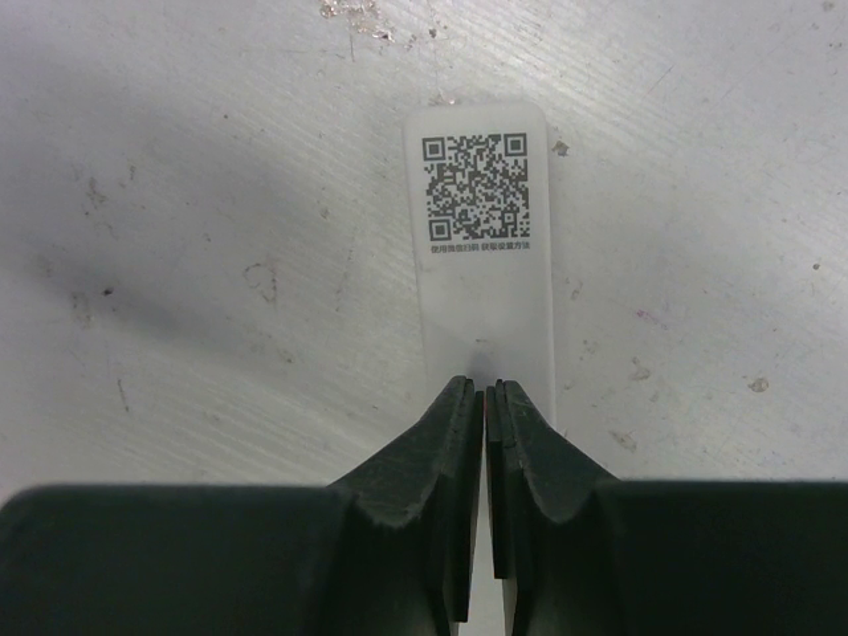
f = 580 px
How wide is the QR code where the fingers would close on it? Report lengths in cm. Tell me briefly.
Around 2.5 centimeters across.
